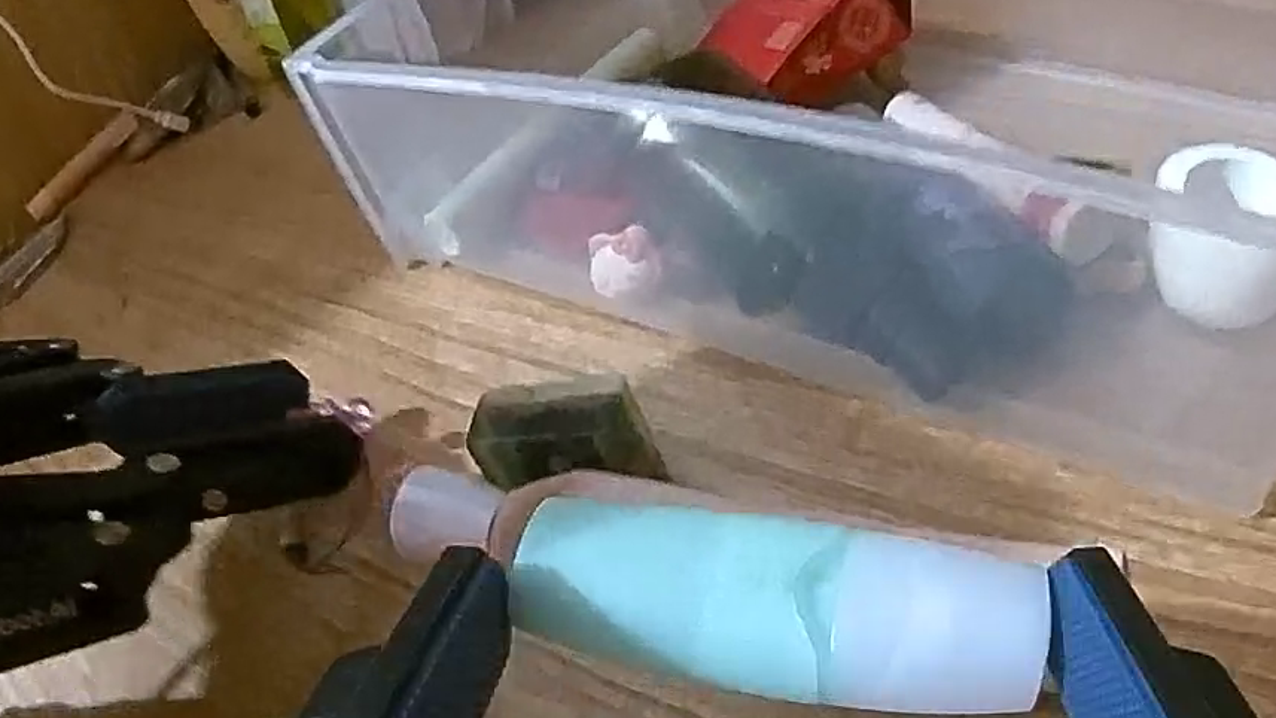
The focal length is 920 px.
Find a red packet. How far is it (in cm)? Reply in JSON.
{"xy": [798, 33], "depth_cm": 25.6}
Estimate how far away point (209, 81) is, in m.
0.426
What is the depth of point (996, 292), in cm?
15.4
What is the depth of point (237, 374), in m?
0.197
